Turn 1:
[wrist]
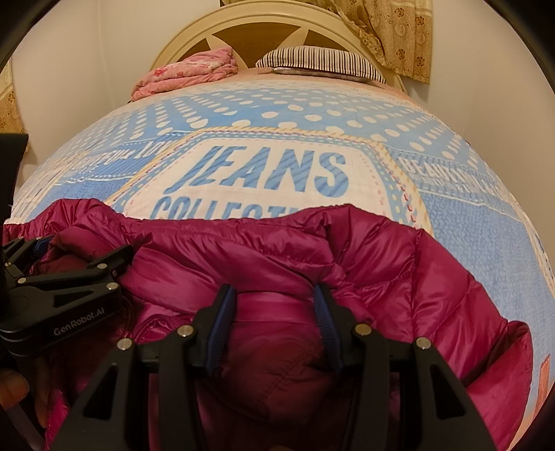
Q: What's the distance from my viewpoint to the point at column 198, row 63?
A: 76.7 cm
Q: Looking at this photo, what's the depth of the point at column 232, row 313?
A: 10.3 cm
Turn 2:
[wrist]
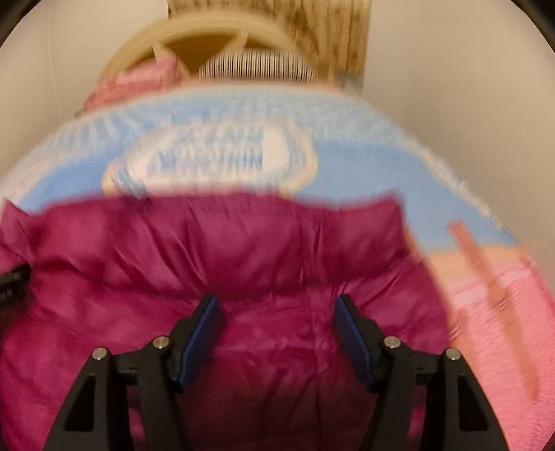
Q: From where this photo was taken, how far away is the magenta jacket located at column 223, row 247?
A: 12.2 cm
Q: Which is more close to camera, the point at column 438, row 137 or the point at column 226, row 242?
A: The point at column 226, row 242
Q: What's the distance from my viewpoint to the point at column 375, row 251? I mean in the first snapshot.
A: 11.0 cm
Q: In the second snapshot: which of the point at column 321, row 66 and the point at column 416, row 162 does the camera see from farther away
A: The point at column 321, row 66
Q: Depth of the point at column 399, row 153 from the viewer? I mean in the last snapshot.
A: 38.9 cm
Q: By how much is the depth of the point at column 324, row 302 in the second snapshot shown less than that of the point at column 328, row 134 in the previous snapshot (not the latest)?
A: 14.7 cm
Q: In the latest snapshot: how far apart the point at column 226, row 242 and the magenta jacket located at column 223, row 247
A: 0.3 cm
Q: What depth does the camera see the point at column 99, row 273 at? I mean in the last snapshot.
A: 11.0 cm
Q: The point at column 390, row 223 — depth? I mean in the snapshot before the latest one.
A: 12.0 cm
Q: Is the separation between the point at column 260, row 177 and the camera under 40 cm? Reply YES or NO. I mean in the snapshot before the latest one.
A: YES
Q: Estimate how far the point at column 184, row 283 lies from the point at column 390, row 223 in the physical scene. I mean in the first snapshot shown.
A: 13.2 cm
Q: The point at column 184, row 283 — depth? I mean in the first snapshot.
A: 11.5 cm
